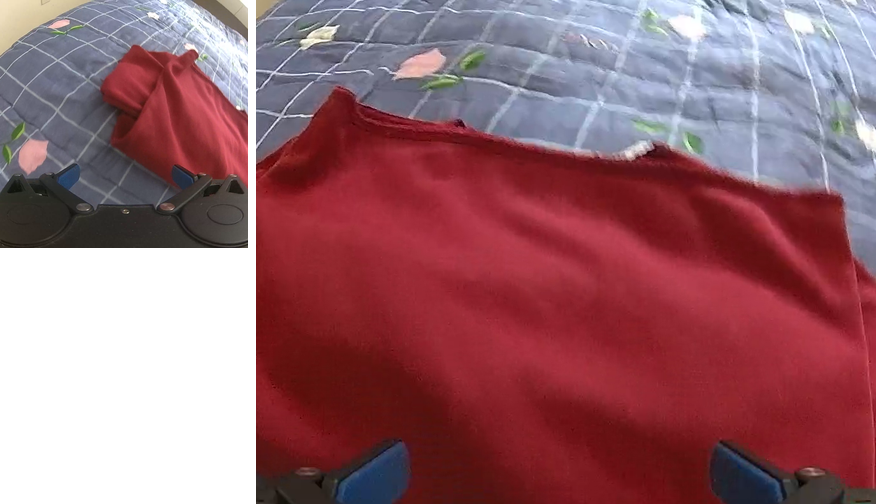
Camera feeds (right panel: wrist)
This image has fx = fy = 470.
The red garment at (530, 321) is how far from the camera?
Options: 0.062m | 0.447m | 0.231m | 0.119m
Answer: 0.231m
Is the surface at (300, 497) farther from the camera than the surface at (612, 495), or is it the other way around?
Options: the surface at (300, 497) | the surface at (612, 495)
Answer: the surface at (612, 495)
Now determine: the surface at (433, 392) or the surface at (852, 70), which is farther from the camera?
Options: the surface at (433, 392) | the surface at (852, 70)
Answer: the surface at (852, 70)
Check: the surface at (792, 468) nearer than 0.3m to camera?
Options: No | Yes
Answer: Yes
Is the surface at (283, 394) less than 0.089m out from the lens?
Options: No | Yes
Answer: No
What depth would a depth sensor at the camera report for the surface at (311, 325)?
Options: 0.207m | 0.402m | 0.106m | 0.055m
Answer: 0.207m
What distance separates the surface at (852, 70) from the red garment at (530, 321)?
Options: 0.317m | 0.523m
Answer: 0.523m
